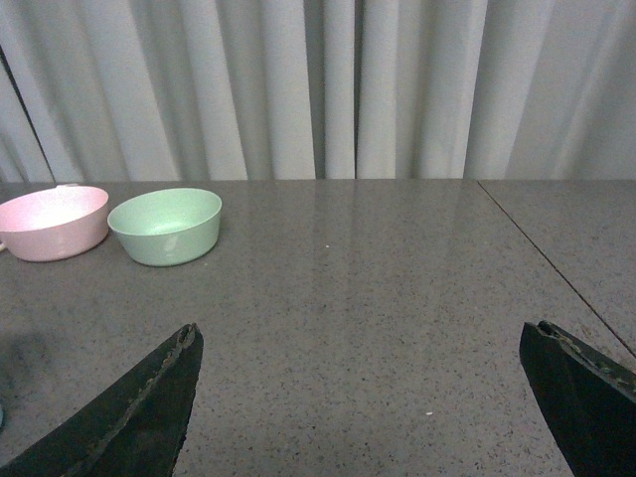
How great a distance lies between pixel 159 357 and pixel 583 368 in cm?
8.6

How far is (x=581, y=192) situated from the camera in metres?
0.587

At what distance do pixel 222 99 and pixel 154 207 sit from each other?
197 millimetres

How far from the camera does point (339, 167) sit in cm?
62.6

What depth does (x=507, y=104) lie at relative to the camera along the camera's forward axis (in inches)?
22.82

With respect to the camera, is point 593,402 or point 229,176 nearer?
point 593,402

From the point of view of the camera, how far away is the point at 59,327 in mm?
334

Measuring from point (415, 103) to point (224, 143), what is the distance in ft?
0.980

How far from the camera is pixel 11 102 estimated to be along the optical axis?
1.858 feet

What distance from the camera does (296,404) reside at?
10.44 inches

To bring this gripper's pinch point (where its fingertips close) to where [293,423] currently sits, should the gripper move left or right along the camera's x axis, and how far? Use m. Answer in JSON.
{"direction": "left", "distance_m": 0.024}

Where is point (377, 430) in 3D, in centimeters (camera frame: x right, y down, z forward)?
(3.7, 11.8, 24.8)

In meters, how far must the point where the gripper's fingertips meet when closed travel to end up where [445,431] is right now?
0.189

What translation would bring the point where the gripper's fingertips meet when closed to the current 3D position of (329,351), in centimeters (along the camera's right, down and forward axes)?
(0.1, 6.1, 20.7)

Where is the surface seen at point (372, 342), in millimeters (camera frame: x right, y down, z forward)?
(43, 79, 315)

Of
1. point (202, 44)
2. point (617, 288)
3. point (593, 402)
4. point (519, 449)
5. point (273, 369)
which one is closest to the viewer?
point (593, 402)

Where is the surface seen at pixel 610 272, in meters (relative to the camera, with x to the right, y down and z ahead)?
(0.298, 0.030, 0.399)

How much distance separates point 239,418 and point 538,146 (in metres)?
0.614

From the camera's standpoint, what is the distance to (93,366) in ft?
0.973

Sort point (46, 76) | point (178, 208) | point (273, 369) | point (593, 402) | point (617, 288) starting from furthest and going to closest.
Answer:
point (46, 76) → point (178, 208) → point (617, 288) → point (273, 369) → point (593, 402)

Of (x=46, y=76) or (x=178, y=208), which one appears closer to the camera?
(x=178, y=208)

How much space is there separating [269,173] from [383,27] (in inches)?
10.66

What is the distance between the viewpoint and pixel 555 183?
0.619m

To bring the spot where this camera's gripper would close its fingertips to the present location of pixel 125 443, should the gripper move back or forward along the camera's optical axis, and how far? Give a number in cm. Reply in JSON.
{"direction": "back", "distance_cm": 3.4}

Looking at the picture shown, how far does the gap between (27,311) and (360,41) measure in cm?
50.6

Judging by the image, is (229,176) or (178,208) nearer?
(178,208)

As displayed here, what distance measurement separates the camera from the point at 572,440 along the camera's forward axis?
0.270ft
